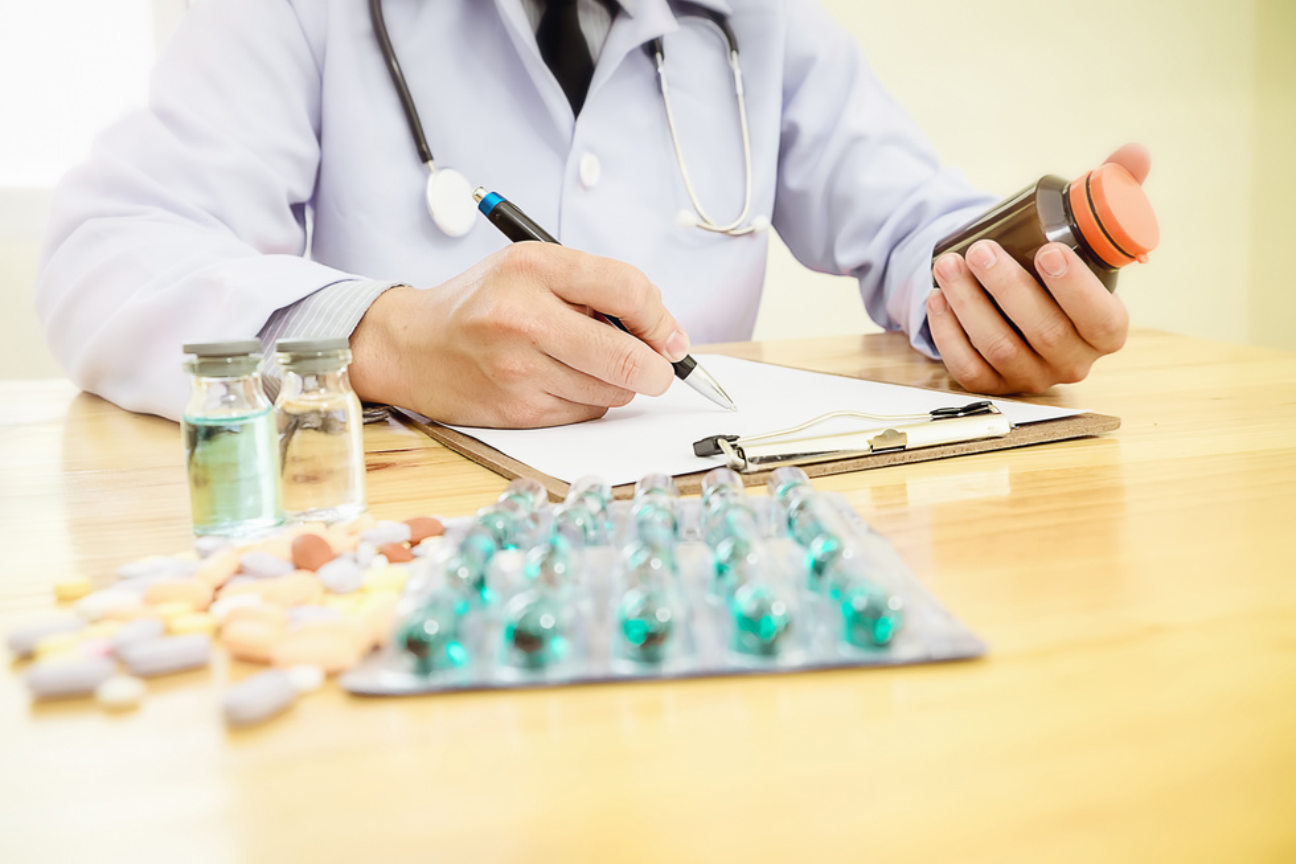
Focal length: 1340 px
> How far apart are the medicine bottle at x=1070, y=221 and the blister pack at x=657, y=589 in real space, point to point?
Approx. 34.3 cm
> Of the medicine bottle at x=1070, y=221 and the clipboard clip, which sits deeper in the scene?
The medicine bottle
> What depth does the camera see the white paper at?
Approx. 53.1 cm
